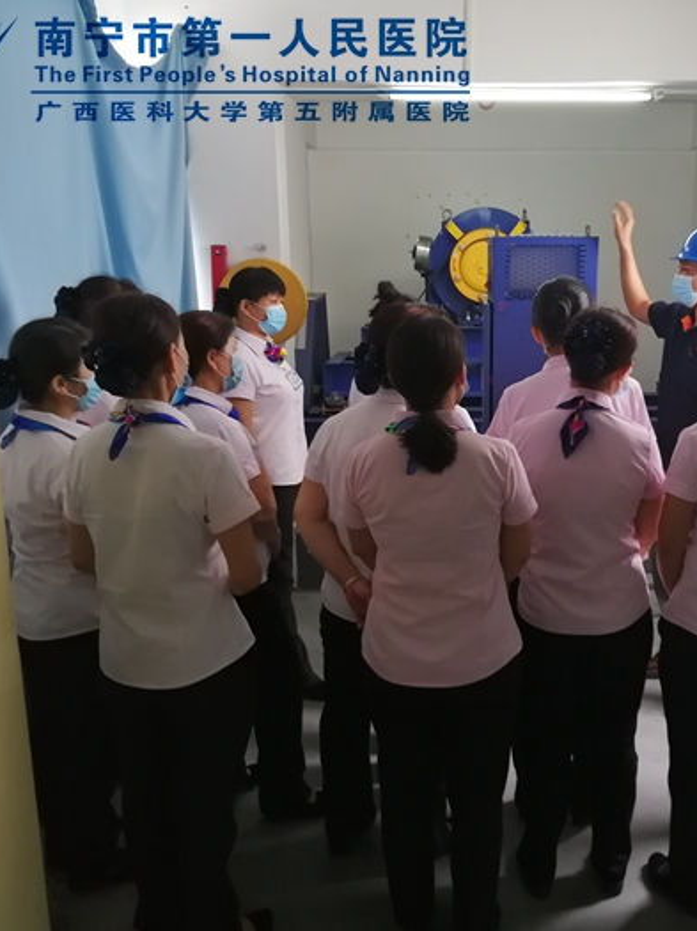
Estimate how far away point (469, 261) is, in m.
4.860
